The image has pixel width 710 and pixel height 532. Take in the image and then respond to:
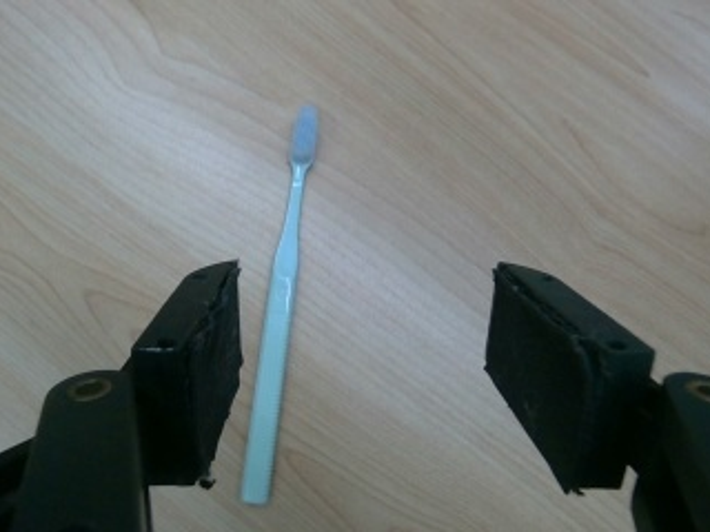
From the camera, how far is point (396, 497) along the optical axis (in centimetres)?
22.4

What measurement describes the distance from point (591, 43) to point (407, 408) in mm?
230

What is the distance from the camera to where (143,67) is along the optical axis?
0.237 meters

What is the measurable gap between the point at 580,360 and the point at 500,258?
0.607 ft

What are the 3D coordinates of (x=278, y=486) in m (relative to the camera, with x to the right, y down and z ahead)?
(-0.035, 0.100, 0.216)

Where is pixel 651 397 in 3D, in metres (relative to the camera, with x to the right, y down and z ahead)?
(0.042, 0.019, 0.071)

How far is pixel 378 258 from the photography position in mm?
241

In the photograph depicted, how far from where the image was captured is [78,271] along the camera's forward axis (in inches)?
8.48

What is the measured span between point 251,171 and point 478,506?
0.637ft

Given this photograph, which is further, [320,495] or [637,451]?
[320,495]

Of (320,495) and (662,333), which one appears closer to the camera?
(320,495)

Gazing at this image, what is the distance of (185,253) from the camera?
0.739ft

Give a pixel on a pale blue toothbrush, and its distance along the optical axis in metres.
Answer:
(280, 300), 0.227 metres

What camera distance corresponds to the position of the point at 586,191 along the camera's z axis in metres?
0.266

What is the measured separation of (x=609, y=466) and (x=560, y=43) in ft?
0.886

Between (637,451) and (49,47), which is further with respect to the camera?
(49,47)

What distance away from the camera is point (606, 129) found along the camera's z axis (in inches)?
10.81

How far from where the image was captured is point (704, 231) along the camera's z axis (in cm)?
27.4
